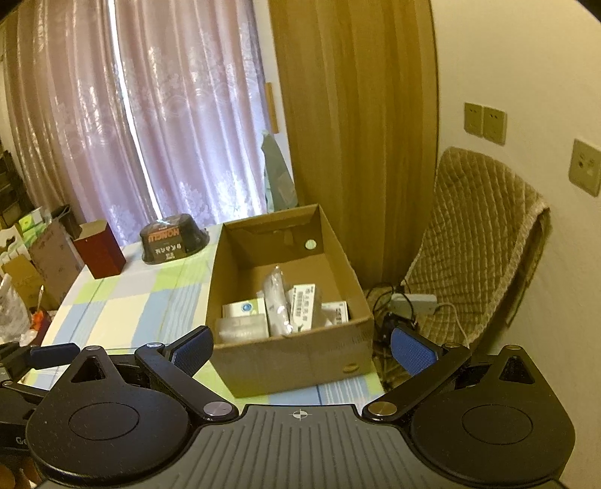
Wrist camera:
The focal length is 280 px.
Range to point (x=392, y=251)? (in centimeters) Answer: 104.8 centimeters
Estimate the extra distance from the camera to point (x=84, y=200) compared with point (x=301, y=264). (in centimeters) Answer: 79.9 centimeters
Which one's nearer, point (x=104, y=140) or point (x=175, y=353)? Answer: point (x=175, y=353)
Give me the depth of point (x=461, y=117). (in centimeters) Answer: 64.7 centimeters
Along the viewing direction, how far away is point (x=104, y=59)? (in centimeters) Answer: 98.9 centimeters
